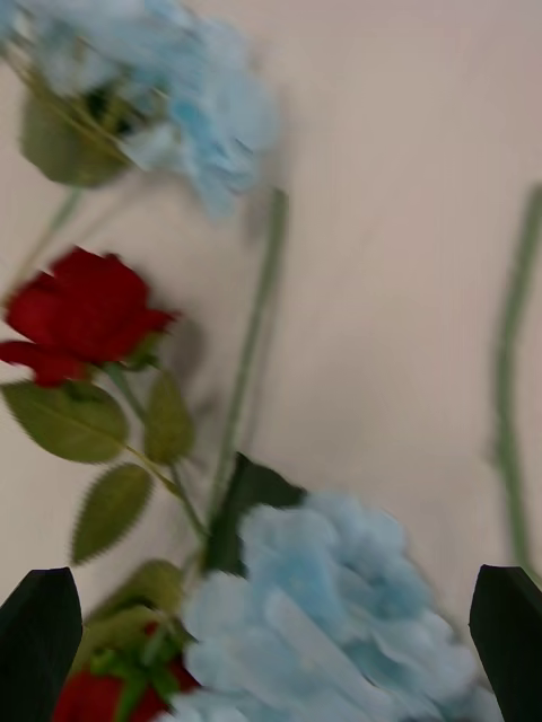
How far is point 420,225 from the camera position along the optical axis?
0.199 m

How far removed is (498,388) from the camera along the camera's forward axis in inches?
7.56

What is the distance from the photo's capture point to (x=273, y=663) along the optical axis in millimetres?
163

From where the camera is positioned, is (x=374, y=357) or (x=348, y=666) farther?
(x=374, y=357)

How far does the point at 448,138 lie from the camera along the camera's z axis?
191 millimetres

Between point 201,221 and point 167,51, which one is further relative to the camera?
point 201,221

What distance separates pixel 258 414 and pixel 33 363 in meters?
0.118

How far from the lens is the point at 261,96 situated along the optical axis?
0.212 m

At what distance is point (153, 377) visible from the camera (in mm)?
274

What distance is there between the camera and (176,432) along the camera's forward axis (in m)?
0.239

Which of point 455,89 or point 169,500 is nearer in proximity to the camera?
point 455,89

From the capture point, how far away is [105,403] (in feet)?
0.828

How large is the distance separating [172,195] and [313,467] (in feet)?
0.565

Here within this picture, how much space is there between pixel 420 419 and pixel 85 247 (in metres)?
0.230

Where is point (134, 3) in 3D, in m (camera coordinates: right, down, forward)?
(-0.048, -0.132, 0.161)

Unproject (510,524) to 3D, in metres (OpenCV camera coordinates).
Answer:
(0.109, 0.072, 0.195)

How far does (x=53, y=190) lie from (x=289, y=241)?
0.581 ft

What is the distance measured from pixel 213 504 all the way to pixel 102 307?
0.404ft

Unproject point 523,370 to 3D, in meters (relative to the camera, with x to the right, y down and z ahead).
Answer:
(0.110, 0.003, 0.188)

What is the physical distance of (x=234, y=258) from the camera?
0.793 feet

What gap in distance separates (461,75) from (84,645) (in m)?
0.332
